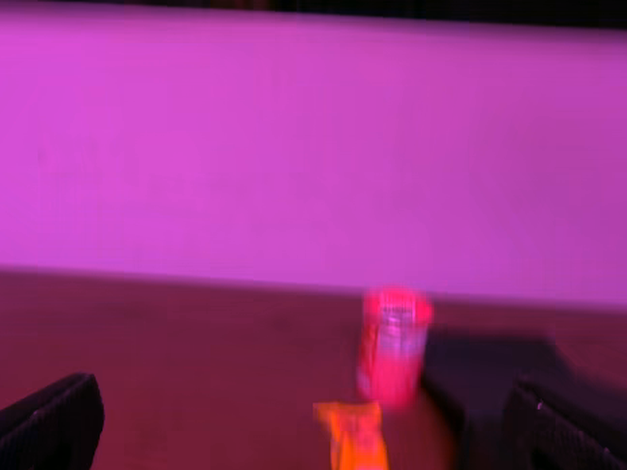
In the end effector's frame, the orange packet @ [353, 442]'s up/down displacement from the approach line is 0.24 meters down.
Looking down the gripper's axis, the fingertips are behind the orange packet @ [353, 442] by 0.18 meters.
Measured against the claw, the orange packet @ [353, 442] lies right.
